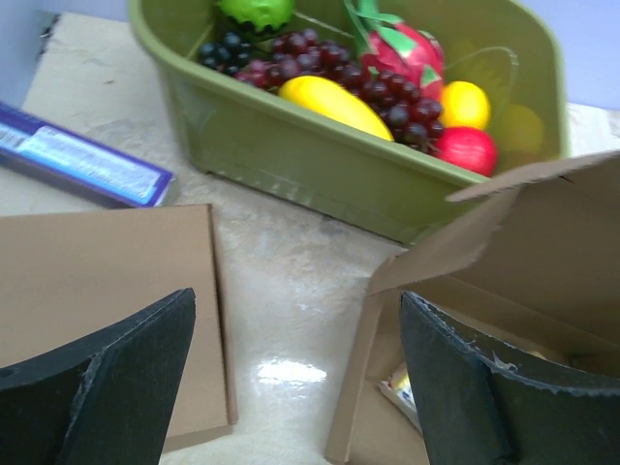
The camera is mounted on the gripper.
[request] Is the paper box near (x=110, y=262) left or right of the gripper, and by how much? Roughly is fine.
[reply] Left: 154 millimetres.
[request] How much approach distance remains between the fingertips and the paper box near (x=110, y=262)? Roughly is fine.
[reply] 103 millimetres.
